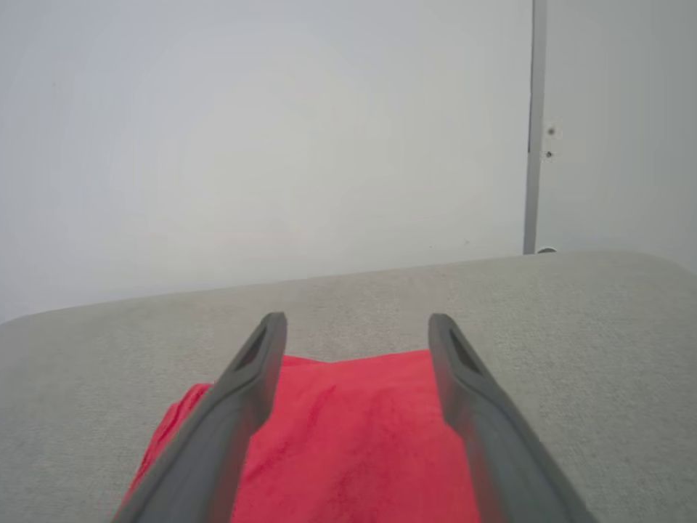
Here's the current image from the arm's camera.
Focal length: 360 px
(1) Range to the spot at pixel 51,386?
Solution: I'd estimate 383 mm.
(2) The spot at pixel 631,94 or the spot at pixel 142,208, which one's closer?
Solution: That's the spot at pixel 631,94.
(3) What's the z-distance of the spot at pixel 316,121 from the camera?
Solution: Its depth is about 586 mm.
(4) From the spot at pixel 316,121, how far is the spot at pixel 291,146?
Solution: I'd say 60 mm.
(5) What depth would a depth sensor at the camera report for the spot at pixel 291,146?
Solution: Roughly 607 mm.
(6) How much distance lies between the spot at pixel 142,208 and the spot at pixel 635,70, point to point?
Solution: roughly 868 mm
(7) What is the depth value of the spot at pixel 194,92?
Solution: Roughly 575 mm.
(8) Tell me how far into the scene the spot at pixel 635,70 sits, measured from the camera.
Solution: It's 530 mm away.
